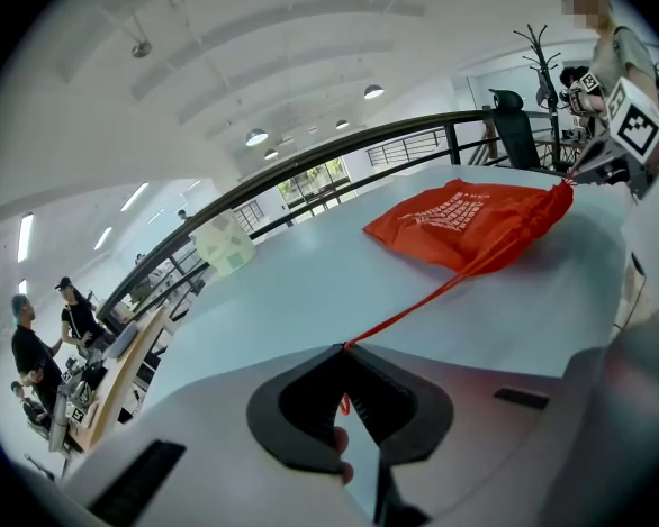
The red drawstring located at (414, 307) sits 7 in from the camera.
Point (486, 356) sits 4 in from the camera.
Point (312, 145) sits 204 in from the camera.
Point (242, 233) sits 22 in from the camera.
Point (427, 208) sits 10 in from the camera.
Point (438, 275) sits 8 in from the camera.
